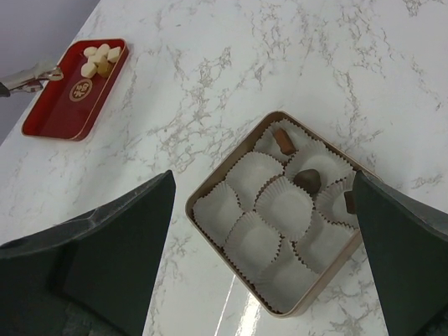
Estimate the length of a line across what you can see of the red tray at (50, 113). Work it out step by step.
Real size ≈ 23.3 cm
Edges: (51, 138), (105, 40)
Apparent size = √((105 - 51)² + (138 - 40)²) = 112 px
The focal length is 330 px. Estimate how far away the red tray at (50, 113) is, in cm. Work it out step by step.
Distance from the camera = focal length · real size / apparent size = 330 · 23.3 / 112 = 68.7 cm
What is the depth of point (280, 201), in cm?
41.5
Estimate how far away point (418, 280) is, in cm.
8.7
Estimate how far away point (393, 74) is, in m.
0.474
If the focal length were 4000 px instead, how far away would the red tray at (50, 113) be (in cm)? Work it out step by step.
Distance from the camera = focal length · real size / apparent size = 4000 · 23.3 / 112 = 832.1 cm
